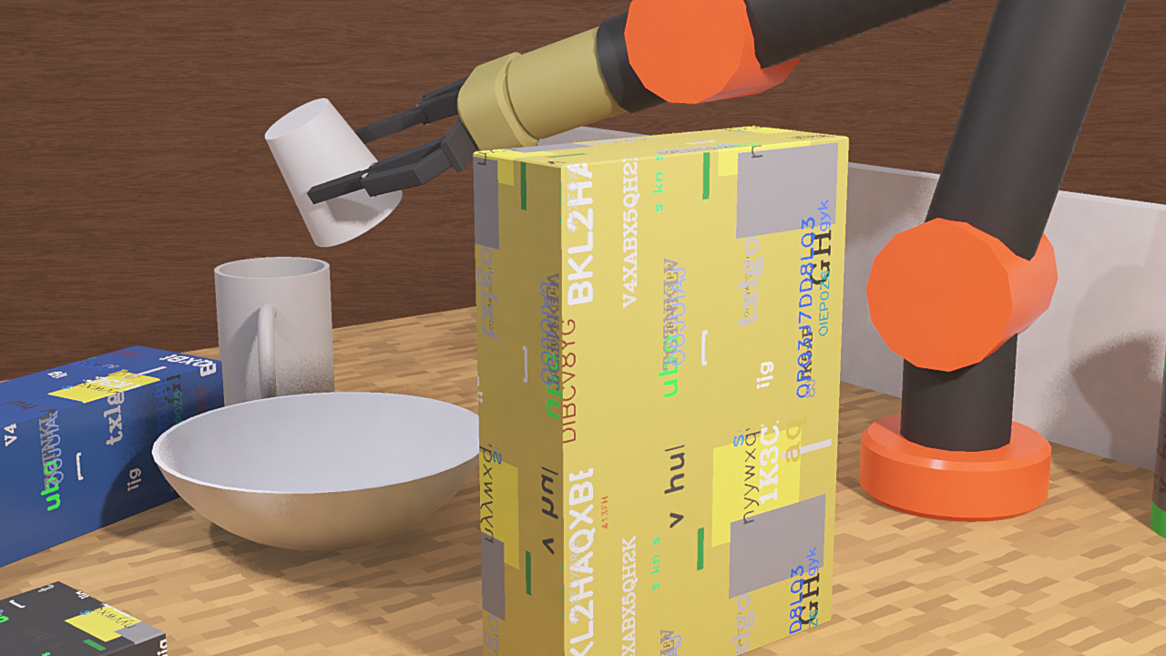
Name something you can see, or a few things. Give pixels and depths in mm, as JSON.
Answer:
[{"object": "mug", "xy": [274, 328], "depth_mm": 962}, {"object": "box", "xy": [659, 390], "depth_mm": 626}]

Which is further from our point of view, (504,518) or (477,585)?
(477,585)

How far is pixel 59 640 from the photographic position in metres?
0.641

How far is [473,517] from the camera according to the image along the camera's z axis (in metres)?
0.860

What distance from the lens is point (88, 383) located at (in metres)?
0.861

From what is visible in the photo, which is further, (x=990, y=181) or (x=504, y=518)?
(x=990, y=181)

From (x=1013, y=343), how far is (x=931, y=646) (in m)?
0.229

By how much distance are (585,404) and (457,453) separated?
28.8 cm

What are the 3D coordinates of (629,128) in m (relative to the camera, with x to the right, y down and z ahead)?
(0.114, -0.485, 3.687)

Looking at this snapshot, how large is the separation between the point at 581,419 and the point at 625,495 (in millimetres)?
43

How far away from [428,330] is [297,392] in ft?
1.097

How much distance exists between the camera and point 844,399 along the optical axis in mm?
1092

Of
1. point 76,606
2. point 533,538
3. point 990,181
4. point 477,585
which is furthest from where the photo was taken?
point 990,181

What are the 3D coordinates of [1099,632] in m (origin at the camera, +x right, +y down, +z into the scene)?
(0.241, 0.142, 0.710)

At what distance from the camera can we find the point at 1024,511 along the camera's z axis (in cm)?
85.5

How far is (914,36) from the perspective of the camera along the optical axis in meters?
3.686

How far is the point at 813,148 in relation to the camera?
65.6cm

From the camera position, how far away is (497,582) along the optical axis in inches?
25.70
